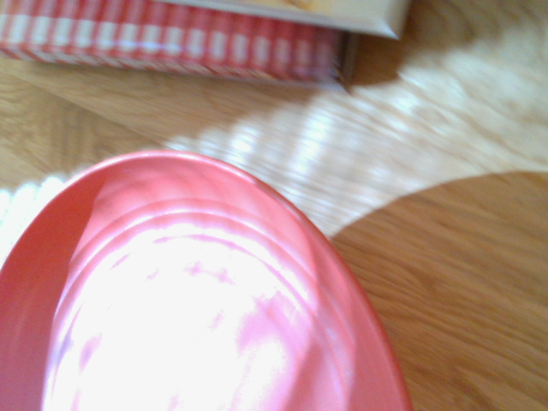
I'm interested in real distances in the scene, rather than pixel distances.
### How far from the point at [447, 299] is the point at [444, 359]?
about 25 mm

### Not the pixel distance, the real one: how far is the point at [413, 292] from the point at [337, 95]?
about 96 mm

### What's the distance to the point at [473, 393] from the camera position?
about 211 mm

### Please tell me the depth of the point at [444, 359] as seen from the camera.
about 216 mm

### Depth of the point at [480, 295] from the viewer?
about 213 mm

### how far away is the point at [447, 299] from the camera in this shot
about 218 mm

